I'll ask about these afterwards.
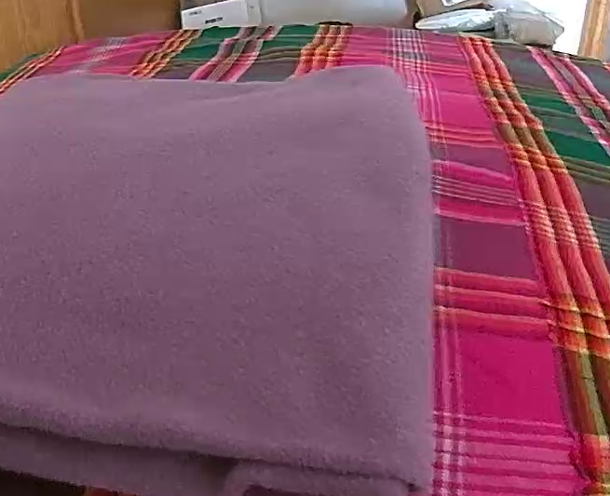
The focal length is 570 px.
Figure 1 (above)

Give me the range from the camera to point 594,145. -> 0.306 m
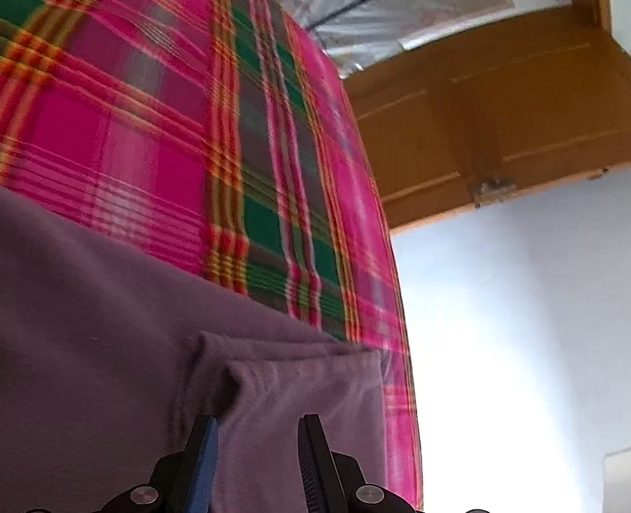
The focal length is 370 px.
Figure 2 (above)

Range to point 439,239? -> 1.620 m
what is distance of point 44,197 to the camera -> 0.108 m
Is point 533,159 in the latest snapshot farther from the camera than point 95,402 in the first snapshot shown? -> Yes
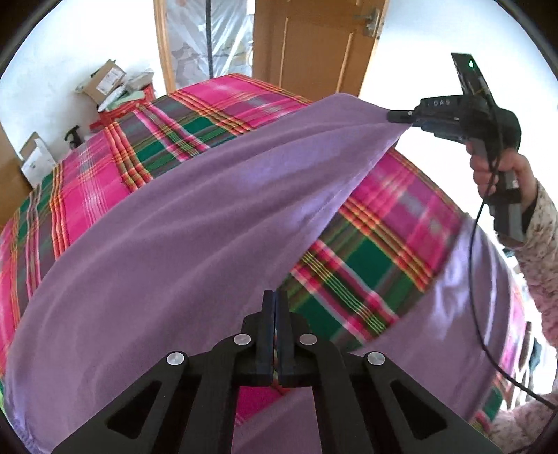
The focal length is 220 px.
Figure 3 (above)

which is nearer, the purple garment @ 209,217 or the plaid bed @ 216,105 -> The purple garment
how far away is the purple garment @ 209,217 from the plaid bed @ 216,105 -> 0.232 m
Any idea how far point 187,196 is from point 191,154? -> 0.078 m
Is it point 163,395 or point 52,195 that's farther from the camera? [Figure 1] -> Point 52,195
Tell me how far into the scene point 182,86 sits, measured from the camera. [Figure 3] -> 1.121 m
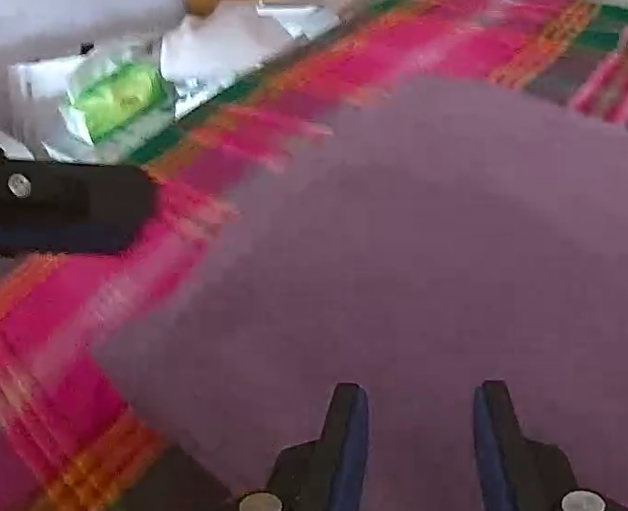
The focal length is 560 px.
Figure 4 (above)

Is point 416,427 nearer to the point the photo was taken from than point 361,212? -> Yes
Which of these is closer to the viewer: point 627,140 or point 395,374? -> Point 395,374
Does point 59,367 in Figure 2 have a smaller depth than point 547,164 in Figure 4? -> Yes
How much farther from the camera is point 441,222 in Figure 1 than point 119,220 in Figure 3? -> 0.061 m
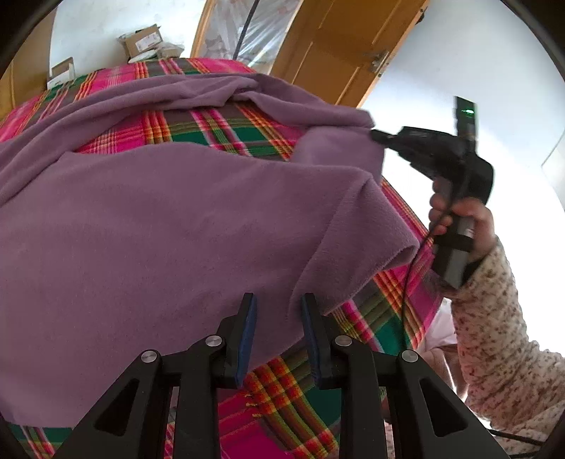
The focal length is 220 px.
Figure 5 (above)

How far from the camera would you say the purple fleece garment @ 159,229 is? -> 0.131 m
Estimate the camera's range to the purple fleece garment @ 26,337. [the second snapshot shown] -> 0.079 m
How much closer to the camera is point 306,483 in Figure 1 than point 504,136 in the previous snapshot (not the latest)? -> 0.116 m
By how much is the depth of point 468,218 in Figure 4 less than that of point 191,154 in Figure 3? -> 0.032 m
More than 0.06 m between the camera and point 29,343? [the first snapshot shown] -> Yes
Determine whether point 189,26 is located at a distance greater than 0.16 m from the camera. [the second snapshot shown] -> Yes
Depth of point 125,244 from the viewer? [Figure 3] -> 0.150 m
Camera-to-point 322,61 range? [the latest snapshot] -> 1.094 m
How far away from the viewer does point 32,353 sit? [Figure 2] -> 0.079 m
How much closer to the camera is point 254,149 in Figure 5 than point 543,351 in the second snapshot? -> 1.007 m
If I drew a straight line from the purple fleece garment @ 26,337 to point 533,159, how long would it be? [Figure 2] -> 1.591 m
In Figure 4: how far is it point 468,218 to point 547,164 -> 0.047 m
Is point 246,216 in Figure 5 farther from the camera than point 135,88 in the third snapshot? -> No
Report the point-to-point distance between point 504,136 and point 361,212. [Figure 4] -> 0.072 m
